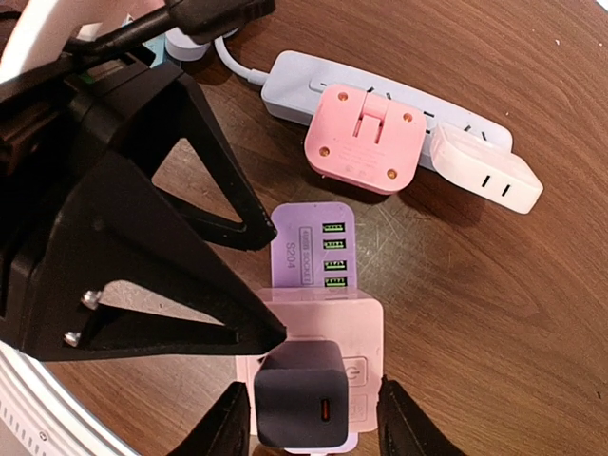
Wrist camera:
Putting the white plug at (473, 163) and the purple socket strip in a lunchbox without changing their sideways order in the image, on which side does the purple socket strip end up: left or right?
Left.
To nest the white plug onto the pink adapter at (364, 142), which horizontal direction must the white plug move as the camera sees it: left or right?
Left.
